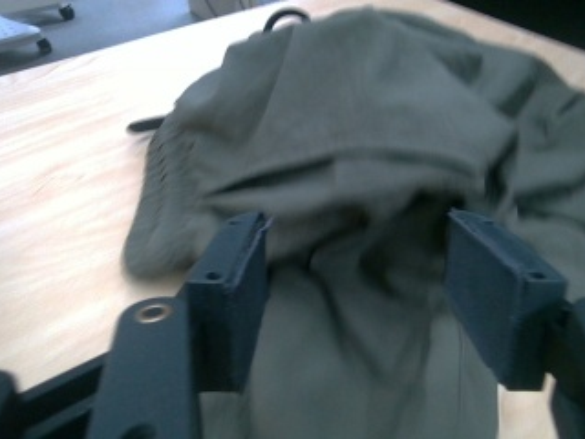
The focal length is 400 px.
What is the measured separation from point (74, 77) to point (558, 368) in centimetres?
43.2

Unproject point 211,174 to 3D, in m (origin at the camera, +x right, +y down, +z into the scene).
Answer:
(-0.046, -0.026, 0.231)

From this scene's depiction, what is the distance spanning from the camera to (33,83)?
37.5 centimetres

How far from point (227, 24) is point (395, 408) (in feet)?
1.438

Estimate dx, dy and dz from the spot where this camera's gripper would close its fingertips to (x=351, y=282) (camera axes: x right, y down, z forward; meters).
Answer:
(0.013, 0.024, 0.082)

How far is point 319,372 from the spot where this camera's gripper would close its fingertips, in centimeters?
8.9

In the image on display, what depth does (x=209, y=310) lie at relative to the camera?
0.237ft

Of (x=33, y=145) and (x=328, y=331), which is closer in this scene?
(x=328, y=331)

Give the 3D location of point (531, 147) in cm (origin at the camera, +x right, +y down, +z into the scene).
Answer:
(17.0, -5.2, 27.2)

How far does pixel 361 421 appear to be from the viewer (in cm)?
16.8

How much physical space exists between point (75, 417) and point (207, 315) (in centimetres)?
2.4

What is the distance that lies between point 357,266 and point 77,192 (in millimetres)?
200

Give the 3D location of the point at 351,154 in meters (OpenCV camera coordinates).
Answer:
(0.026, -0.028, 0.170)

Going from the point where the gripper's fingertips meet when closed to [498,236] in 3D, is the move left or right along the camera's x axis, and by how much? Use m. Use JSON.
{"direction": "right", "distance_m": 0.028}

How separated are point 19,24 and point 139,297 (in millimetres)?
1918

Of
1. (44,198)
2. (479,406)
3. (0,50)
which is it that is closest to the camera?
(479,406)

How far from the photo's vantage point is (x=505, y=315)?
73 mm

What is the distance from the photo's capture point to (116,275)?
0.231 meters

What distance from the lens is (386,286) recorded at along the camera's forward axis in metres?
0.193

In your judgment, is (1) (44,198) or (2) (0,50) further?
(2) (0,50)

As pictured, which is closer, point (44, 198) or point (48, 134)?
point (44, 198)

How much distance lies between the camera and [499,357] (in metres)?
0.075

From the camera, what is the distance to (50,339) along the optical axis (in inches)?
8.12

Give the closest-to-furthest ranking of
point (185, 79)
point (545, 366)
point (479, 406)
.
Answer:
point (545, 366) < point (479, 406) < point (185, 79)

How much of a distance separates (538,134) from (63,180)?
34.2cm

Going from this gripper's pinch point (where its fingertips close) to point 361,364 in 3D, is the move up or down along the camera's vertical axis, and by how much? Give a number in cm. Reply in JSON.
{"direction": "down", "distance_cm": 6.0}

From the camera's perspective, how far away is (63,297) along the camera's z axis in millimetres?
222
